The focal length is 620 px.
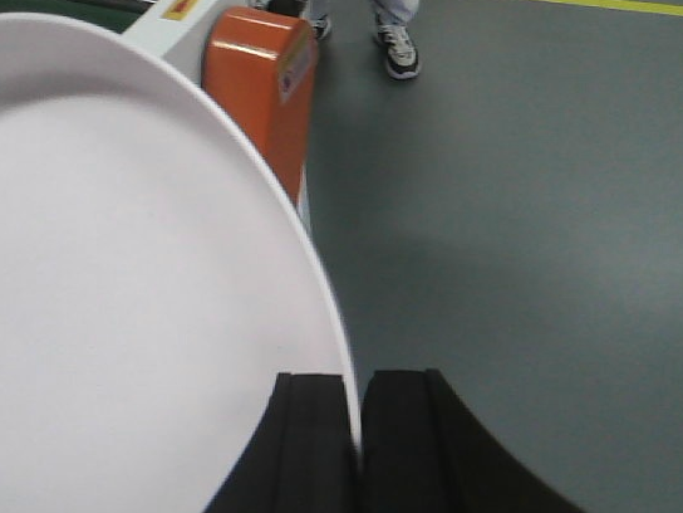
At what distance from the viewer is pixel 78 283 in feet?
0.529

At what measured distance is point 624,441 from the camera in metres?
1.223

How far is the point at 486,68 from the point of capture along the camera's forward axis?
74.56 inches

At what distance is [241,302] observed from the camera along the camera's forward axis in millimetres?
147

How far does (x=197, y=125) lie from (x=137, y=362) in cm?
6.1

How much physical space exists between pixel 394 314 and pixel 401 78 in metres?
0.833

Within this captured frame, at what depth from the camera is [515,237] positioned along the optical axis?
4.882 feet

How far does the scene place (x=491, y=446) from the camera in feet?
0.291

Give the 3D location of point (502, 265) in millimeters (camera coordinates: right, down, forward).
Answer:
(376, 22, 1439)

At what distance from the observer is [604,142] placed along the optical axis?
1657 millimetres

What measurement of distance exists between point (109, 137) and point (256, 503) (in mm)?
109

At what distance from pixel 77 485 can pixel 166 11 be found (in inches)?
22.06

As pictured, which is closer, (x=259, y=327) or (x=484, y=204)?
(x=259, y=327)

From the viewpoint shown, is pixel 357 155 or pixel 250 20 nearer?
pixel 250 20

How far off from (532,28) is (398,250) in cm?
96.7

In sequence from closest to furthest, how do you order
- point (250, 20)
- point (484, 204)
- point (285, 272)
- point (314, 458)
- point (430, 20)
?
point (314, 458), point (285, 272), point (250, 20), point (484, 204), point (430, 20)

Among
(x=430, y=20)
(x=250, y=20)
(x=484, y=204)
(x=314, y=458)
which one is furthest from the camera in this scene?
(x=430, y=20)

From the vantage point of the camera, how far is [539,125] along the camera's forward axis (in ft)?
5.575

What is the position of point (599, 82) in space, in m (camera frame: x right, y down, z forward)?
(0.750, -0.507, 1.794)

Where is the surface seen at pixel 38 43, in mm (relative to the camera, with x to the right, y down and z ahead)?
(-71, -50, 149)

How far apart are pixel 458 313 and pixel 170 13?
0.943m

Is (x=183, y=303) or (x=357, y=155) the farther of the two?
(x=357, y=155)

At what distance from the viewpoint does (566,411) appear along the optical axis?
125.9cm
